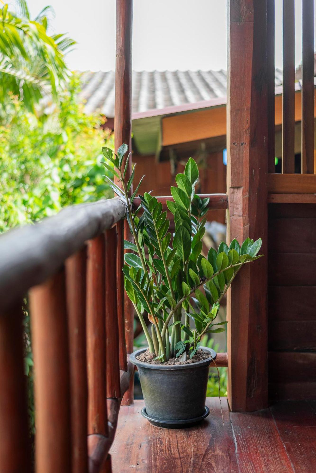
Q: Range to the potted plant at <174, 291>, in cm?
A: 230
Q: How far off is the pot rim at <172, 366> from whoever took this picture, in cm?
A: 223
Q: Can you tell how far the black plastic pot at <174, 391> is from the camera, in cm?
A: 226
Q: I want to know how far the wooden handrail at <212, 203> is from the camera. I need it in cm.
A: 245
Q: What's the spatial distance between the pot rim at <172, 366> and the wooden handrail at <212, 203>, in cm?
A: 62
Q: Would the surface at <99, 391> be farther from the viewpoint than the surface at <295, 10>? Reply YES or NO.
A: NO
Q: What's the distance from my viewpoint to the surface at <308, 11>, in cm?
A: 249
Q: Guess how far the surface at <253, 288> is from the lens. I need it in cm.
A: 240
